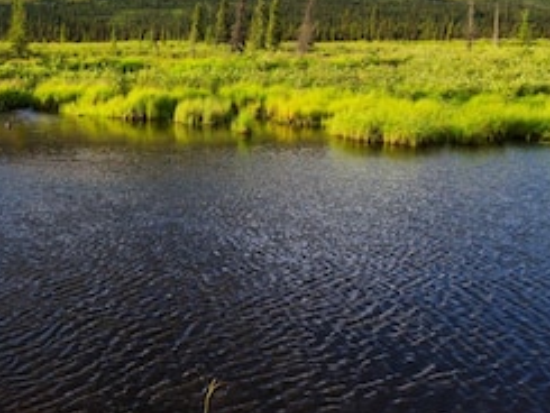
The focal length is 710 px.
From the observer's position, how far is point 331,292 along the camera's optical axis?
16.2 metres

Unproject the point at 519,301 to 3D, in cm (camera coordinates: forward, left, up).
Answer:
(1654, -504, -194)

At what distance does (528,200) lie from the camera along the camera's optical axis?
85.0 ft

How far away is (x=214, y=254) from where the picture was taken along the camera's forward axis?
18.5 m

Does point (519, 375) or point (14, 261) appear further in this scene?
point (14, 261)

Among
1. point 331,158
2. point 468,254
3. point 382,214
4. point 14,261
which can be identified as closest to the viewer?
point 14,261

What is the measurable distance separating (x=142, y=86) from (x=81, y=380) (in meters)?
44.7

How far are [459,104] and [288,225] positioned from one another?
1105 inches

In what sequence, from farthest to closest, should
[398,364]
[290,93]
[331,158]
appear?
[290,93] > [331,158] > [398,364]

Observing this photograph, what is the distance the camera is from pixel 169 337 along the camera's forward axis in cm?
1332

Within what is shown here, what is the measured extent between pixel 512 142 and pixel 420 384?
1167 inches

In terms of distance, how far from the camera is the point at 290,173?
2923 cm

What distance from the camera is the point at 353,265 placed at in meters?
18.1

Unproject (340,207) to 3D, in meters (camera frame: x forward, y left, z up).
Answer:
(23.87, -1.99, 0.02)

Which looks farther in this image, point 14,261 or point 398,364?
point 14,261

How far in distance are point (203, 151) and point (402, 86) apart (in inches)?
964

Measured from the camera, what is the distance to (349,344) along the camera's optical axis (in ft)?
44.9

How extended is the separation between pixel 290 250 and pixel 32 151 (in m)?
17.7

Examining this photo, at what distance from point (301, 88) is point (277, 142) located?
1683 cm

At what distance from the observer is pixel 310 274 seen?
1728 centimetres

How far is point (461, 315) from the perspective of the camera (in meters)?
15.6

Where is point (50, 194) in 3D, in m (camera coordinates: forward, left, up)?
(23.56, 7.71, 0.39)

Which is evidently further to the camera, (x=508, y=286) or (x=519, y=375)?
(x=508, y=286)
